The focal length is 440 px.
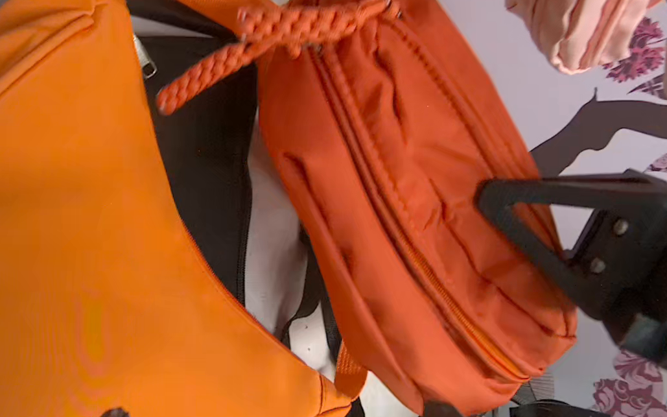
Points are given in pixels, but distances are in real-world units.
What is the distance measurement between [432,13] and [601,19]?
0.704 feet

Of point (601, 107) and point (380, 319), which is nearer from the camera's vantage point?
point (380, 319)

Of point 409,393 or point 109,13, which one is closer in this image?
point 109,13

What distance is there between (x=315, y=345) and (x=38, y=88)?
256 mm

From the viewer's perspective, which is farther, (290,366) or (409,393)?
(290,366)

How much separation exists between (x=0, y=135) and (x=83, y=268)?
2.42 inches

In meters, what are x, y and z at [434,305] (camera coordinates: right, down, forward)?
(0.050, 0.046, 0.236)

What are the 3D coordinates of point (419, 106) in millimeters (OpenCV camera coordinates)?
(43, -50, 234)

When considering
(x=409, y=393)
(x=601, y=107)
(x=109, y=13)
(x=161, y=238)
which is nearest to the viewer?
(x=109, y=13)

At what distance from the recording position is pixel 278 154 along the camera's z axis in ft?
0.767

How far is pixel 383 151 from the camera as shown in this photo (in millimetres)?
226

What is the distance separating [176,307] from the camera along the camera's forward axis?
0.727 ft

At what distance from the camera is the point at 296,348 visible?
327 millimetres

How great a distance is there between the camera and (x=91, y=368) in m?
0.175

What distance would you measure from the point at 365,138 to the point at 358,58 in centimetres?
3.9

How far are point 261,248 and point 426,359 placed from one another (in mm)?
146

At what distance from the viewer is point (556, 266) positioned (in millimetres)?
240

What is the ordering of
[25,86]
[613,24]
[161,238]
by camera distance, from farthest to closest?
[613,24] > [161,238] > [25,86]

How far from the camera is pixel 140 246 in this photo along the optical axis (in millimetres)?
209

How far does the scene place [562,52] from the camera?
0.413m

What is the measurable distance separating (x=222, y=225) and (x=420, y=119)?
148 mm

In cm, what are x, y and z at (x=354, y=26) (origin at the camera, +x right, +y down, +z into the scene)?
(1.0, -8.7, 22.2)

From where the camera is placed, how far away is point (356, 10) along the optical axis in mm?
218
